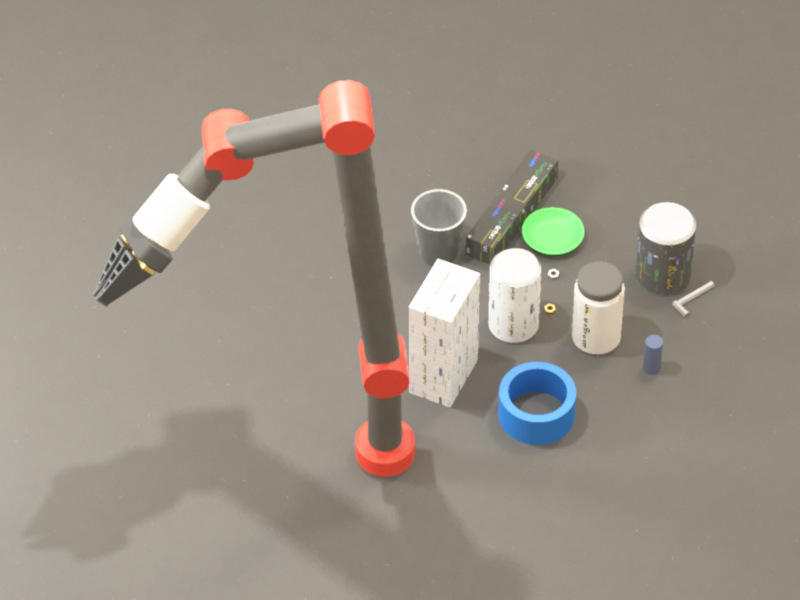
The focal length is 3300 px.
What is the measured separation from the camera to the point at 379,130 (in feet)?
15.056

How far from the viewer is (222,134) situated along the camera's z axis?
387.1 centimetres

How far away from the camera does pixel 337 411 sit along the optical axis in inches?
168.21

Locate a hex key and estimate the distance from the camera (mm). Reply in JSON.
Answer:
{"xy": [690, 297], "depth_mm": 4385}

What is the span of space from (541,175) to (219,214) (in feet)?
1.448

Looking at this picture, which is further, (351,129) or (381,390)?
(381,390)

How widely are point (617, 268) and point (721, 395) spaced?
0.215m

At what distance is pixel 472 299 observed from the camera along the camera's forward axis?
13.779ft

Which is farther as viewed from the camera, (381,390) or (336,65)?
(336,65)

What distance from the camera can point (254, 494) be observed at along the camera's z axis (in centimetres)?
418.8

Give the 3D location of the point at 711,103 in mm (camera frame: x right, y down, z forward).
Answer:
(436, -275, 4620)

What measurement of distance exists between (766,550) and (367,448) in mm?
519

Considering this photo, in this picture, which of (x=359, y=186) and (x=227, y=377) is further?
(x=227, y=377)

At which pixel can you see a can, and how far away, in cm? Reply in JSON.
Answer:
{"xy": [514, 295], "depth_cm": 426.4}

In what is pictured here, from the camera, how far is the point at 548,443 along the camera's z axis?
4237 millimetres

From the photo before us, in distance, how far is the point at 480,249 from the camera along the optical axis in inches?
173.84

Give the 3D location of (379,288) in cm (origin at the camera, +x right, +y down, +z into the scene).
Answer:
(-2.4, -1.4, 394.1)

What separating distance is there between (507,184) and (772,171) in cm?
37.3

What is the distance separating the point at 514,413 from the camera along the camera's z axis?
13.808 feet
